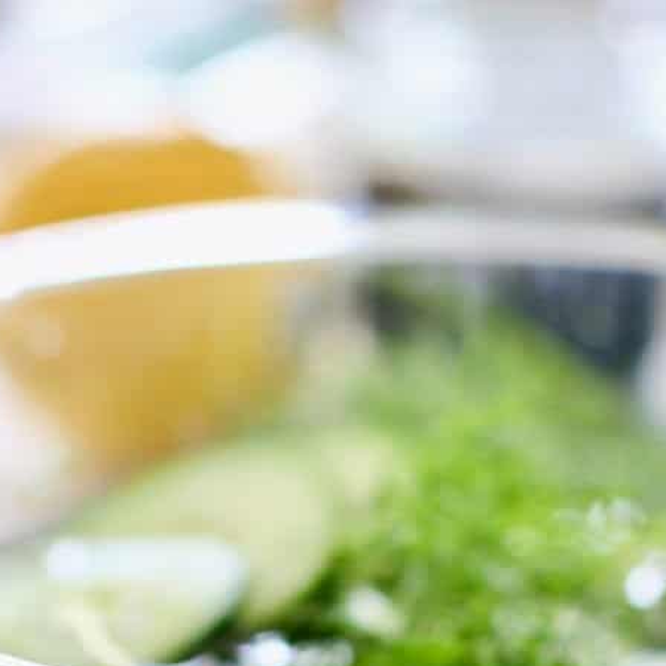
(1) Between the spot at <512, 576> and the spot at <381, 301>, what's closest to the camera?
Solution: the spot at <512, 576>
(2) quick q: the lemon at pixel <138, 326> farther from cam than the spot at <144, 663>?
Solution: yes
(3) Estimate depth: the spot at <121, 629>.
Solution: approx. 43.9 cm
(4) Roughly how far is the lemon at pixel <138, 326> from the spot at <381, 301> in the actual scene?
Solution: approx. 5.2 cm
